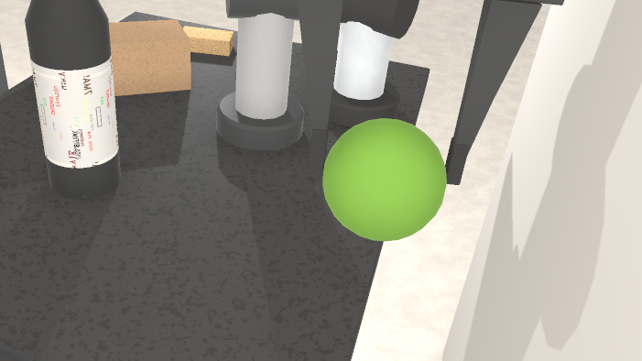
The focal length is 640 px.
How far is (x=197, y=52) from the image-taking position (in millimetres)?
1038

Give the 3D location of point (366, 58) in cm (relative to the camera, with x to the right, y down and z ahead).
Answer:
(6.0, -16.1, 84.4)

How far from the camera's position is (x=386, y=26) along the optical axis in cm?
80.0

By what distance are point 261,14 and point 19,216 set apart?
1.114 feet

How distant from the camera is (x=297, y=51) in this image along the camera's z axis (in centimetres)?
108.6

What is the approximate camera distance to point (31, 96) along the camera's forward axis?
33.79 inches

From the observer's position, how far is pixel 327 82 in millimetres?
300

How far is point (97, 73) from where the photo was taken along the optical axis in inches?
24.36

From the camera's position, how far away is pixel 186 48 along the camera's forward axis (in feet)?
2.910

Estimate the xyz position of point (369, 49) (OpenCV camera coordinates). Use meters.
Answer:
(0.064, -0.172, 0.837)

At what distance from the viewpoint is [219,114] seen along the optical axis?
2.645 feet

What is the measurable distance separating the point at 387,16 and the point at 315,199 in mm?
248

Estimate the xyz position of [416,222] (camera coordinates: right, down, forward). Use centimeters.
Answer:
(4.6, 2.0, 30.7)

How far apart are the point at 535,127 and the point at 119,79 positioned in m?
0.574

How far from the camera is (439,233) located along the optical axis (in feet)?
5.893

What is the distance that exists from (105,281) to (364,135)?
372mm
